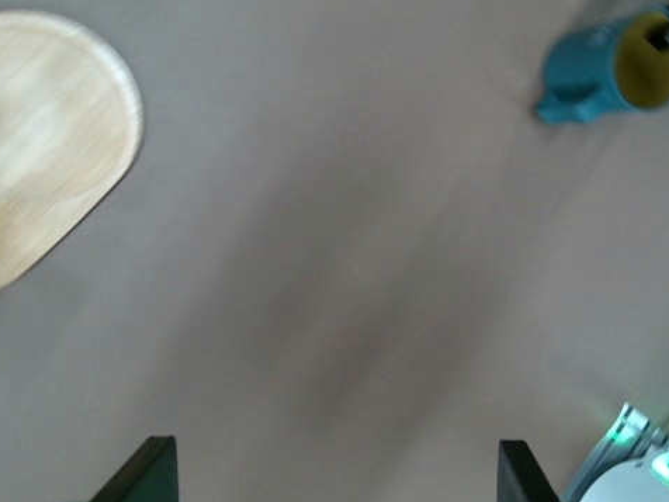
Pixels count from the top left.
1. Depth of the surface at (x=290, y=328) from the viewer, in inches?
18.7
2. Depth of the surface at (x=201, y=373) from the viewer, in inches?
18.2
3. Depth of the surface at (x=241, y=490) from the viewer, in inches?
19.4
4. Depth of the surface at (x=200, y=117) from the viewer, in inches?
16.6
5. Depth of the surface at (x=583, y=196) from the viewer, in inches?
20.7
